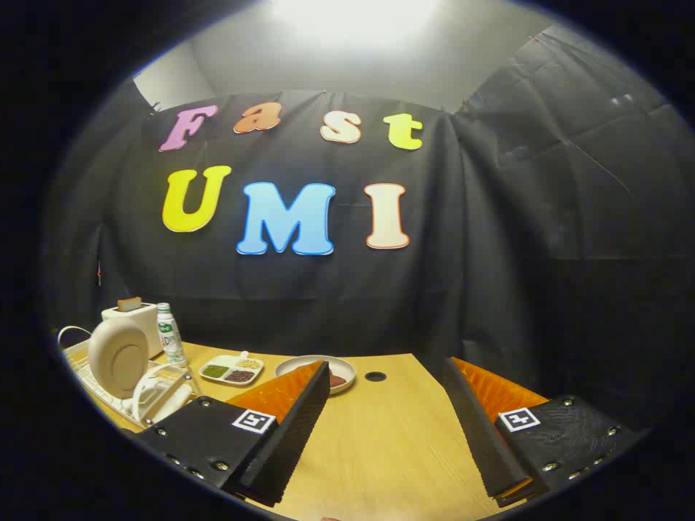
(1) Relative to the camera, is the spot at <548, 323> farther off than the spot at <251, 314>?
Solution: no
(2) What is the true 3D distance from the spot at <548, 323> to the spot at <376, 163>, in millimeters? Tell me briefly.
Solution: ~922 mm
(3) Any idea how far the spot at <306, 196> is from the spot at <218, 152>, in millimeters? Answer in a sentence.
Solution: The distance is about 502 mm.
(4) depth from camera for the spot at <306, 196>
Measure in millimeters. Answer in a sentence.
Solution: I'd estimate 856 mm.
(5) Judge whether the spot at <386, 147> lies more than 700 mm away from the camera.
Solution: yes
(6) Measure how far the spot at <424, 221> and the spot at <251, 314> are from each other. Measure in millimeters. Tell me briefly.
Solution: Close to 756 mm.
